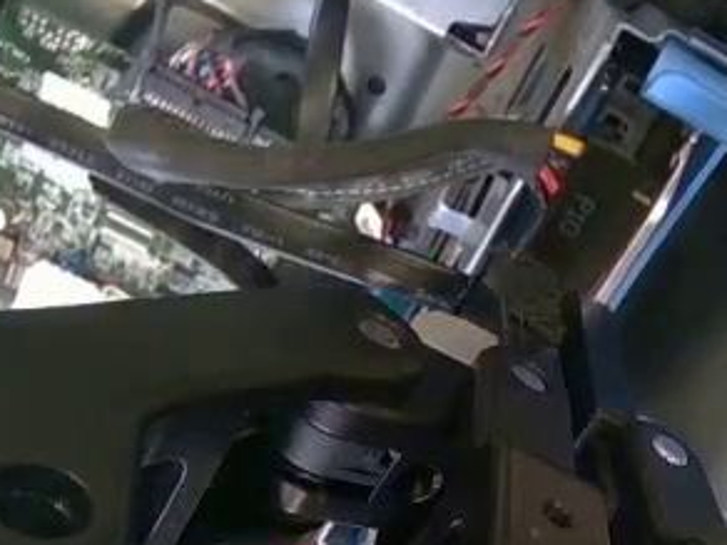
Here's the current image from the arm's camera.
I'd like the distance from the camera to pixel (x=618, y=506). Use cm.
Pixel (x=618, y=506) sits 11.0 centimetres from the camera.

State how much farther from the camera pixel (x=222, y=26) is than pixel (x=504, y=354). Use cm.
With pixel (x=504, y=354) set to zero depth, pixel (x=222, y=26) sits at 17.7 centimetres.

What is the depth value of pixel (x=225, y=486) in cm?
The camera is separated from pixel (x=225, y=486) by 10.5 centimetres.

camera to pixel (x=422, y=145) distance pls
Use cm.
Pixel (x=422, y=145) is at a depth of 15.2 centimetres.

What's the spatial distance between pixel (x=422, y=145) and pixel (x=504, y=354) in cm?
The distance of pixel (x=422, y=145) from pixel (x=504, y=354) is about 4.1 centimetres.

